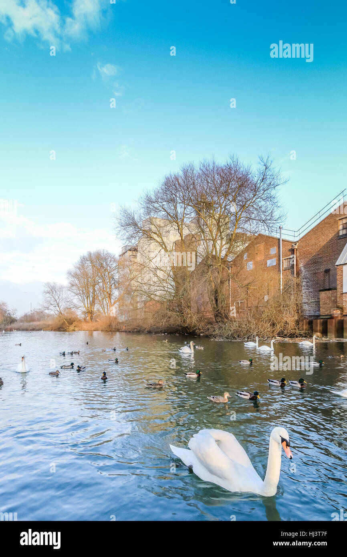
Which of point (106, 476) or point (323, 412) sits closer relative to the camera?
point (106, 476)

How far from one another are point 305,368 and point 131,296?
22.6 m

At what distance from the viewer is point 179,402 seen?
8719 millimetres

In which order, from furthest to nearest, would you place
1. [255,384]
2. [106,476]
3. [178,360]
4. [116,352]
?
1. [116,352]
2. [178,360]
3. [255,384]
4. [106,476]

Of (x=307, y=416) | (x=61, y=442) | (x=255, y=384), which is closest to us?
(x=61, y=442)

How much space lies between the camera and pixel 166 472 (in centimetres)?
496

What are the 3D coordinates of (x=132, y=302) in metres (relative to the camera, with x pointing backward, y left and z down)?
(-35.94, 4.43, 2.64)

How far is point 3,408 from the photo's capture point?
28.2 ft

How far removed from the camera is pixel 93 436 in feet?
20.9

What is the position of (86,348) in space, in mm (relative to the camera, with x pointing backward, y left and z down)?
(-22906, 6049, 4881)

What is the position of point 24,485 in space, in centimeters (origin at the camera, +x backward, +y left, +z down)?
(-471, 213, 296)

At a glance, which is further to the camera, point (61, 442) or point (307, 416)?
point (307, 416)

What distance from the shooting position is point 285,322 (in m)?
25.5

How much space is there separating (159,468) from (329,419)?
164 inches

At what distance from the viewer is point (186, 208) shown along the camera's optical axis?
29750 mm

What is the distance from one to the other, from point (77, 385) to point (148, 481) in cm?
733

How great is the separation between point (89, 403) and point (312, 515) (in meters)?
6.30

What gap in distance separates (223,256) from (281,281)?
227 inches

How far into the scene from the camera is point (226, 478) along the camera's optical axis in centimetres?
433

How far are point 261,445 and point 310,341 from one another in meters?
17.6

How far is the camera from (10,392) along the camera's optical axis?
34.2 feet

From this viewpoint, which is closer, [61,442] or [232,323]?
[61,442]

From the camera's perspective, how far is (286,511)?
13.2ft
